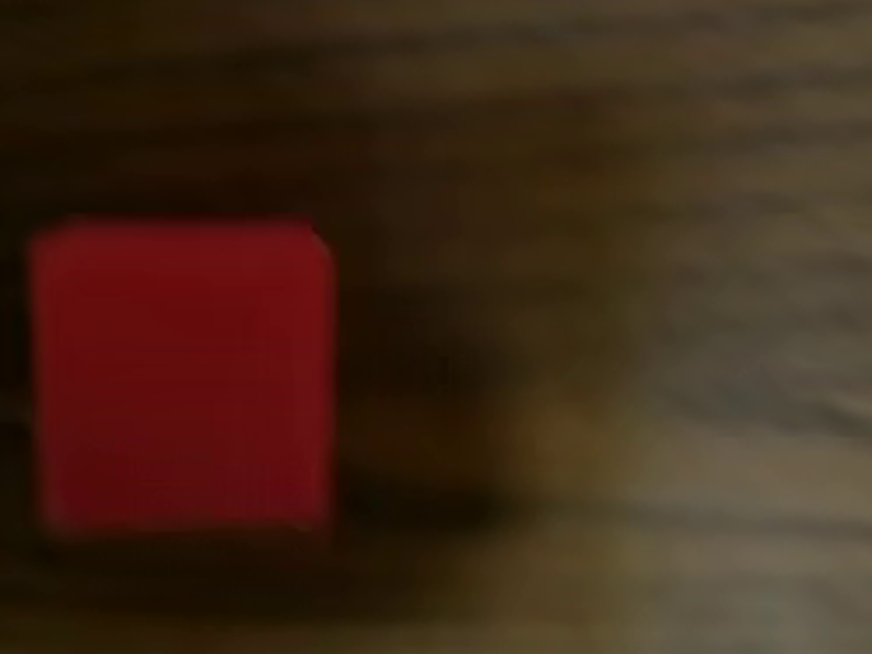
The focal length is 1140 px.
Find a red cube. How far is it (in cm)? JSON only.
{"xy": [183, 375], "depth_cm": 10.7}
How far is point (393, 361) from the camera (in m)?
0.132
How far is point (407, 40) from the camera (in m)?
0.127
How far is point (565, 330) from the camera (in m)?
0.134
